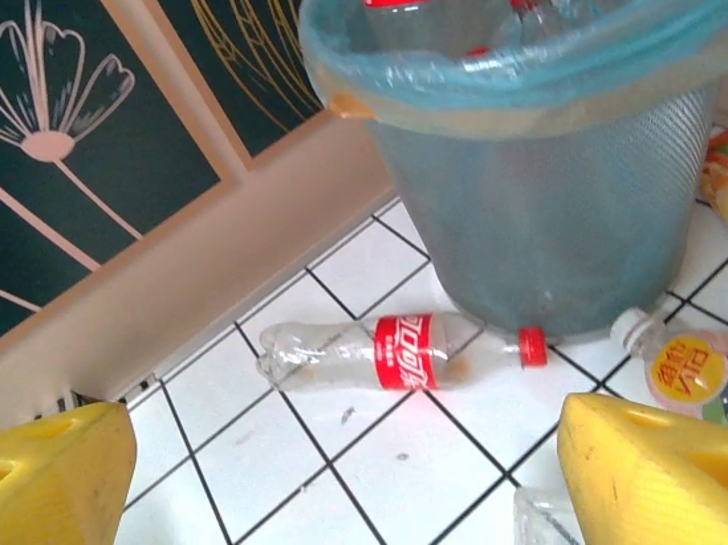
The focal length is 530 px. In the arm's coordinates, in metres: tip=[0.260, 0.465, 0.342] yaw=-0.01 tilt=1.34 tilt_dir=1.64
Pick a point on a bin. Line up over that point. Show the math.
Bin: at (544, 214)
Going straight down, the gripper lands: below the image
Gap right in the image ≈ 0.079 m
Gap up in the image ≈ 0.199 m
Image right, in the arm's axes = (cos(yaw), sin(yaw)) = (cos(-0.01), sin(-0.01)) = (1.000, -0.010)
Image up, in the arm's axes = (-sin(yaw), cos(yaw)) = (0.010, 1.000)
Move = gap right × image right + gap up × image up = 0.079 × (1.000, -0.010) + 0.199 × (0.010, 1.000) = (0.081, 0.198) m
Target = tip + move = (0.260, 0.465) + (0.081, 0.198) = (0.341, 0.663) m
Length of the move = √(0.081² + 0.198²) = 0.214 m
Already lined up (within 0.02 m)? 0.214 ≥ 0.02, so no
